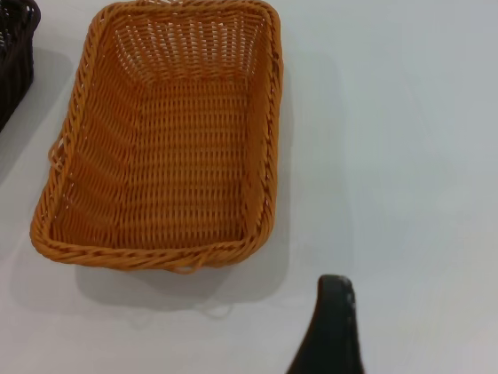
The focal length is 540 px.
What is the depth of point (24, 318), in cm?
47.9
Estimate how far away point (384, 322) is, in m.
0.46
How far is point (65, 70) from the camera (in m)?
0.64
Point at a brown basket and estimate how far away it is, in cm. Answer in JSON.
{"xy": [164, 131], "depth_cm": 57.9}
